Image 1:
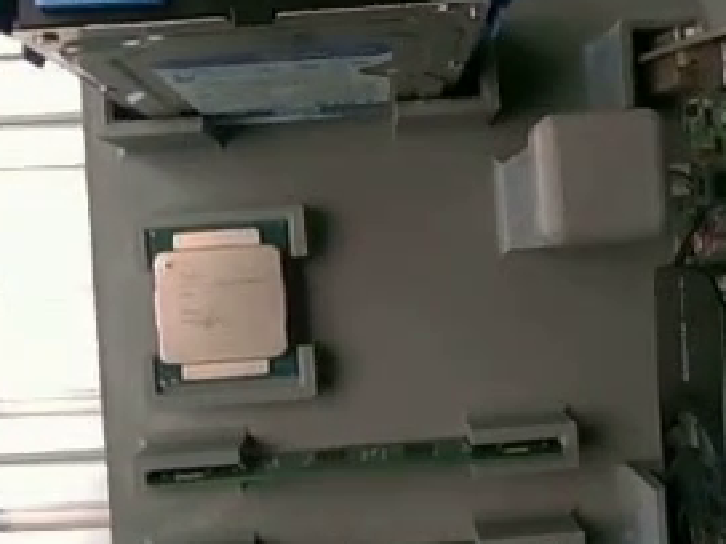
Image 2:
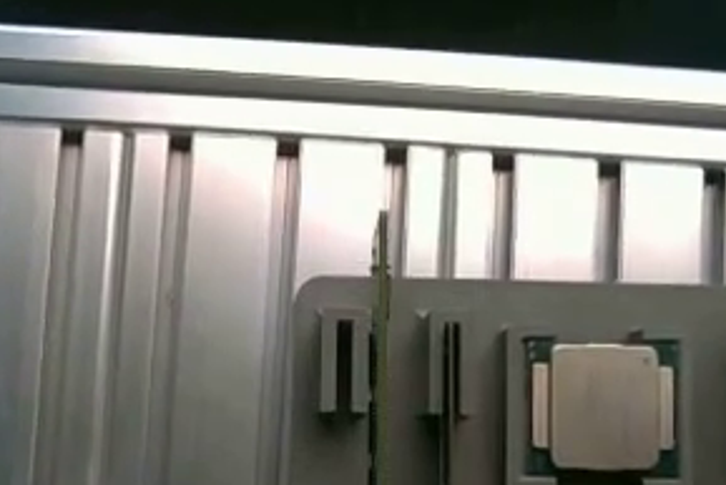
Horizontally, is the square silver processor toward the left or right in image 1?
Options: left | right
left

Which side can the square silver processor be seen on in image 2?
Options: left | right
right

